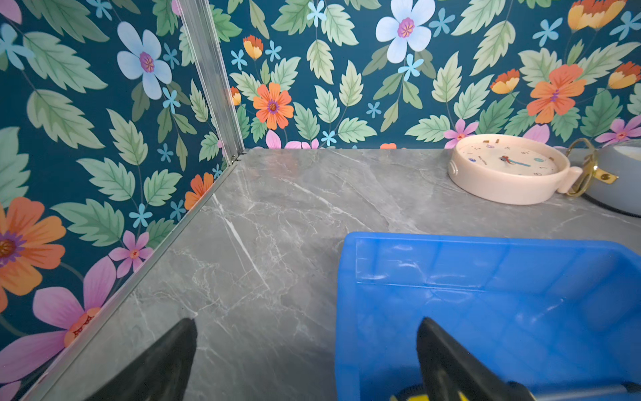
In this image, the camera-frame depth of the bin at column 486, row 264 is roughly eighteen centimetres.
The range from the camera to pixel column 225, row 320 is twenty centimetres.
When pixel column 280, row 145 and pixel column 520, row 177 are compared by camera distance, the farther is pixel column 280, row 145.
